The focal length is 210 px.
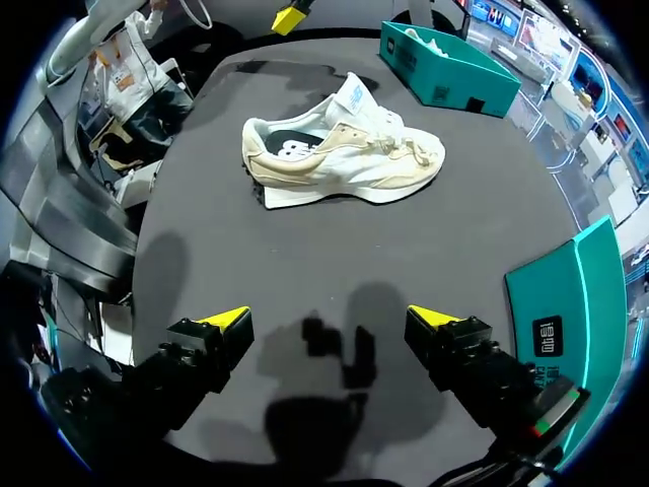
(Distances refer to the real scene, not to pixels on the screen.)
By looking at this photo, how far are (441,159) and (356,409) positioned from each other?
34.8 cm

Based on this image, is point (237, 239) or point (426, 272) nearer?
point (426, 272)

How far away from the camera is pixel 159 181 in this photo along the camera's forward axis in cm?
34.4

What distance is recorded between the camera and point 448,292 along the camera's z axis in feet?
0.791

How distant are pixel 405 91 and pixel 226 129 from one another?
431mm

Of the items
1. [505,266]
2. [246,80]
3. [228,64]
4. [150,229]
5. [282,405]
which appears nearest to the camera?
[282,405]

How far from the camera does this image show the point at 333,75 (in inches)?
18.32

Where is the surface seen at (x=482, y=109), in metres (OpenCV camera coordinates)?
(0.403, -0.327, 0.387)

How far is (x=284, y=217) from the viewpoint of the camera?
0.963 ft

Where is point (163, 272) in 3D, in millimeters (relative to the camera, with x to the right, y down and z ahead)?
(-262, 62, 264)

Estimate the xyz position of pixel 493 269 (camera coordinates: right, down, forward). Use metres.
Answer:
(0.243, 0.053, 0.247)

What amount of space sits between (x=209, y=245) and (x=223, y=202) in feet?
0.238

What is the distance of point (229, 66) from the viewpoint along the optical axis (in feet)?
1.884

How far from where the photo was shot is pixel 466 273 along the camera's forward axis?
24.9 cm

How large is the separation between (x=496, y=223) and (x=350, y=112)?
0.943ft

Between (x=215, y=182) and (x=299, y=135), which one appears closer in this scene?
(x=299, y=135)

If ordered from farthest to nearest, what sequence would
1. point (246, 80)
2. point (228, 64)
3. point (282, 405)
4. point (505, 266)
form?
point (228, 64)
point (246, 80)
point (505, 266)
point (282, 405)

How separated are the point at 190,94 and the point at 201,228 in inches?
79.54

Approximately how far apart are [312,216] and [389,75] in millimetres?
495

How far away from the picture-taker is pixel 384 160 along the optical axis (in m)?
0.252

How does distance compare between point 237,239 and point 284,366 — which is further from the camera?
point 237,239

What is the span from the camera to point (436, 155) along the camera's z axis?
26.3 centimetres

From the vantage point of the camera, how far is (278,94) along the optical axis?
431 millimetres
